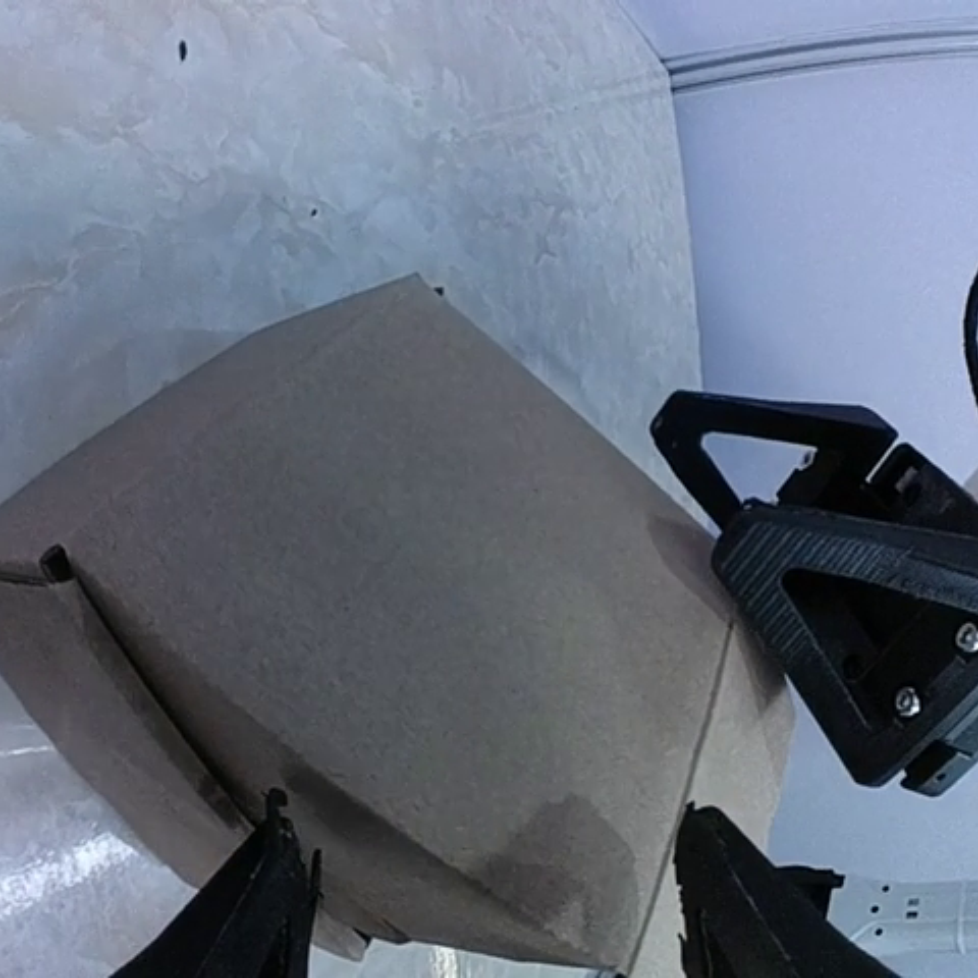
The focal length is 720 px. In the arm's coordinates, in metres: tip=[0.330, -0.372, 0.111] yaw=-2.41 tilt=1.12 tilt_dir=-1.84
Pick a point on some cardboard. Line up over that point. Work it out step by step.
Cardboard: at (351, 575)
Where the gripper would land: (491, 846)
Gap right in the image ≈ -0.001 m
Gap up in the image ≈ 0.039 m
Image right, in the arm's axes = (cos(yaw), sin(yaw)) = (cos(-2.41), sin(-2.41)) = (-0.744, -0.668)
Image up, in the arm's axes = (-sin(yaw), cos(yaw)) = (0.668, -0.744)
Move = gap right · image right + gap up · image up = -0.001 · (-0.744, -0.668) + 0.039 · (0.668, -0.744) = (0.027, -0.028) m
Target = tip + move = (0.330, -0.372) + (0.027, -0.028) = (0.357, -0.400) m
Length of the move = √(0.027² + (-0.028)²) = 0.039 m
Lined up already (within 0.02 m)? 0.039 ≥ 0.02, so no
